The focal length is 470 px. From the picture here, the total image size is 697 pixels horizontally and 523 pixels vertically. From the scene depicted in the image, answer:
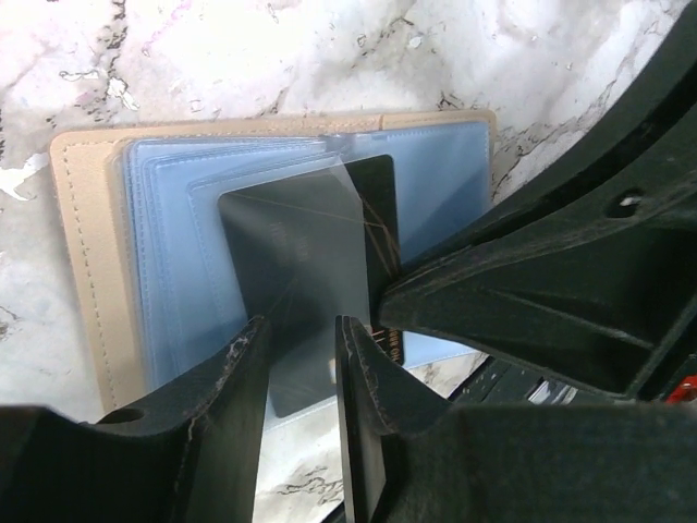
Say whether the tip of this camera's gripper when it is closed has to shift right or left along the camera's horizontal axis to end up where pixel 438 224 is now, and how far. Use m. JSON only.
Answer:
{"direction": "right", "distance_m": 0.049}

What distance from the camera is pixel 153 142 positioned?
0.122m

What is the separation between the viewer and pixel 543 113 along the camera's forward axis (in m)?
0.217

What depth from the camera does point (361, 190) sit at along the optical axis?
156 mm

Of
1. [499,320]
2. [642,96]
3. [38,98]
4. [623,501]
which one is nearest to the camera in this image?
[623,501]

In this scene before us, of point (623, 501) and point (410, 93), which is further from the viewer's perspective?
point (410, 93)

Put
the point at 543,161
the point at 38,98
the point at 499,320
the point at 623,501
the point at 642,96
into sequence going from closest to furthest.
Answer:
the point at 623,501 → the point at 38,98 → the point at 642,96 → the point at 499,320 → the point at 543,161

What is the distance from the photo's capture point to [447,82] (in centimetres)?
18.0

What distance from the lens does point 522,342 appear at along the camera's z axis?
15.5cm

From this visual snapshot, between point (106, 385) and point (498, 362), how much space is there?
186mm

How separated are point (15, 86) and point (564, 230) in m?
0.140

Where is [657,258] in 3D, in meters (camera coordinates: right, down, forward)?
(0.084, -0.001, 0.131)

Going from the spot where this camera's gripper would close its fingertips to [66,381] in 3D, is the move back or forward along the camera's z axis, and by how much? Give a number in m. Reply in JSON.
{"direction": "back", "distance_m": 0.020}

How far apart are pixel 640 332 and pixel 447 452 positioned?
4.93 inches

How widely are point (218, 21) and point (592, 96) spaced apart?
18.8 centimetres

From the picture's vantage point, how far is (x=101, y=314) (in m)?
0.129

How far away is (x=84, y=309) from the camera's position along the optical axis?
0.415 ft

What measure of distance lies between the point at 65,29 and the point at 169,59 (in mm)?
25

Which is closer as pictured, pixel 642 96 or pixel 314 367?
pixel 642 96

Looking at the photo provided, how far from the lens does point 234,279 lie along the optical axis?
0.463 ft

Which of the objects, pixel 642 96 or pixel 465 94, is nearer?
pixel 642 96

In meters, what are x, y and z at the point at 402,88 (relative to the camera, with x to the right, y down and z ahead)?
(0.019, -0.061, 0.169)

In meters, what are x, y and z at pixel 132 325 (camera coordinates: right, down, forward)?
(-0.063, 0.019, 0.135)

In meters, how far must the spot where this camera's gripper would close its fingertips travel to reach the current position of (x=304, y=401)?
0.036

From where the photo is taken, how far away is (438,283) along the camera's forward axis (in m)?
0.148

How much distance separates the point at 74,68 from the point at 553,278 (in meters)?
0.141

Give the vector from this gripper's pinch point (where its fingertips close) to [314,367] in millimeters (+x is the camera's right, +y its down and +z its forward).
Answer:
(2, 17, 17)
